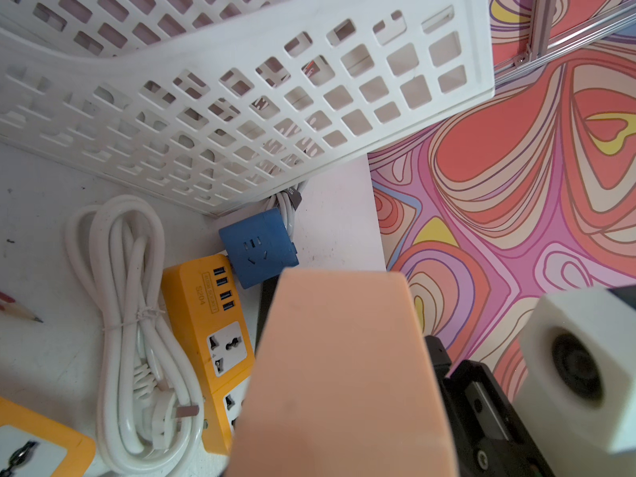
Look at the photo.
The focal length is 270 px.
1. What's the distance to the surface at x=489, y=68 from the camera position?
13.9 centimetres
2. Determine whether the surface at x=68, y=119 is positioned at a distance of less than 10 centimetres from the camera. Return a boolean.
false
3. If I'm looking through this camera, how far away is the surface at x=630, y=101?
47.8 centimetres
